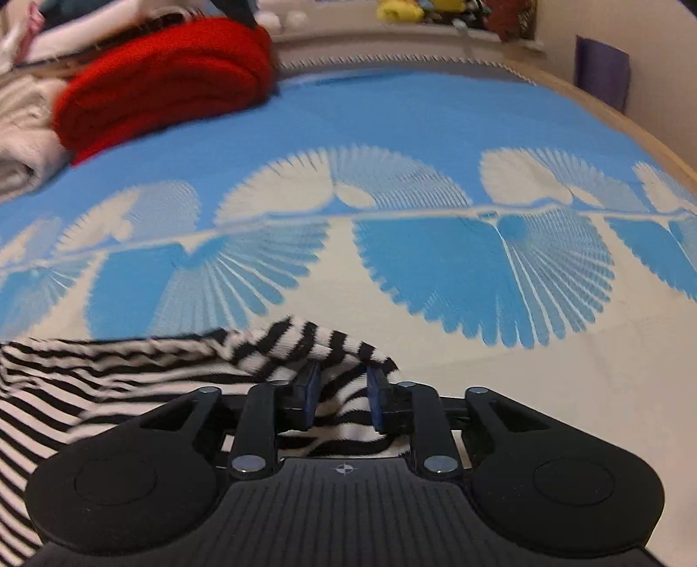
1. closest to cam between the spot at (607, 175) and the spot at (509, 318)? Answer in a sentence.
Between the spot at (607, 175) and the spot at (509, 318), the one that comes first in depth is the spot at (509, 318).
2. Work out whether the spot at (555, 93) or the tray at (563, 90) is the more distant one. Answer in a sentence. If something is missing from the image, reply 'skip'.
skip
3. Find the striped garment. Give the pixel, then the depth in cm. If something is missing from the image, reply 'skip'.
(109, 371), 16.5 cm
4. Estimate how far from the lens the spot at (553, 254) is. Answer in a sentence.
The spot at (553, 254) has a depth from the camera of 25.4 cm.
